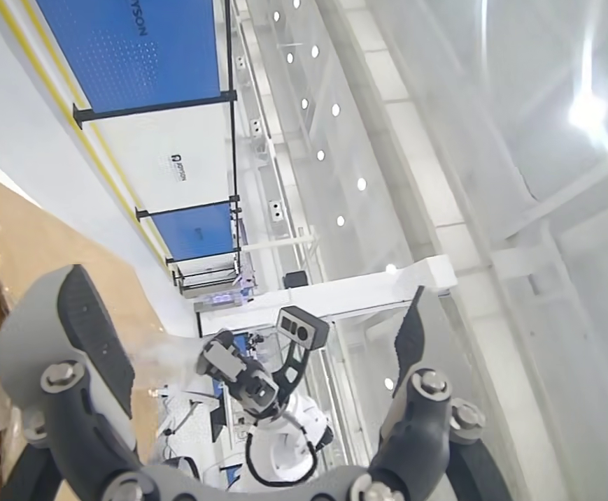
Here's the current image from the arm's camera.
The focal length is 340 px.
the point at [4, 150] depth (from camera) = 52 inches
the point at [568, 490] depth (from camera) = 209 inches
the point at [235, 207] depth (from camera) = 156 inches
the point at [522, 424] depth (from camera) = 224 inches
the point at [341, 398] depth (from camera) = 353 inches
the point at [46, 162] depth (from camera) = 67 inches
